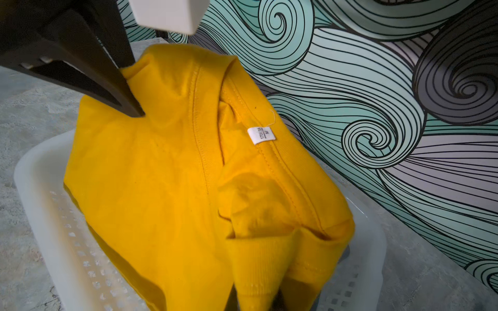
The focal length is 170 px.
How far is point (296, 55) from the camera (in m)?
0.375
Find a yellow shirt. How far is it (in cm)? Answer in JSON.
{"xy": [210, 212], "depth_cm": 14.3}
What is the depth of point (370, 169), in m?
0.397
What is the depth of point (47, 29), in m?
0.101
